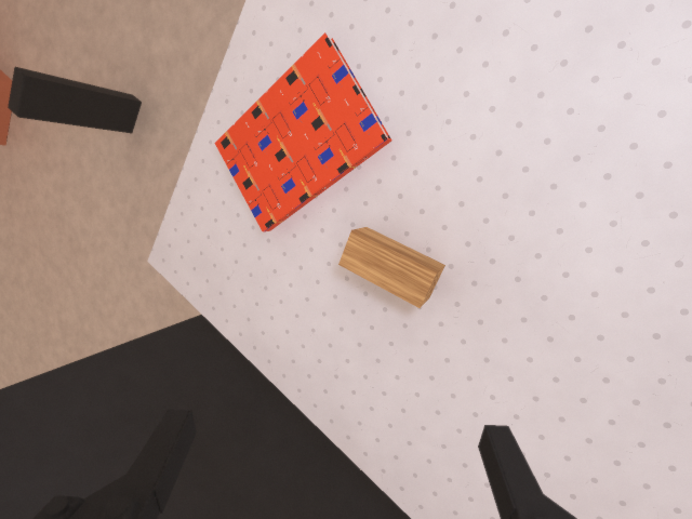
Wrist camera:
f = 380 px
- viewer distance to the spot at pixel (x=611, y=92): 350 mm
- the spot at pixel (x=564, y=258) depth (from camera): 388 mm
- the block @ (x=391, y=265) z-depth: 423 mm
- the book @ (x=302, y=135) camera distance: 475 mm
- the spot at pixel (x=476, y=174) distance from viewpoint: 412 mm
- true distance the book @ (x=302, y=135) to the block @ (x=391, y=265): 199 mm
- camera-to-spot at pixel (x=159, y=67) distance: 1634 mm
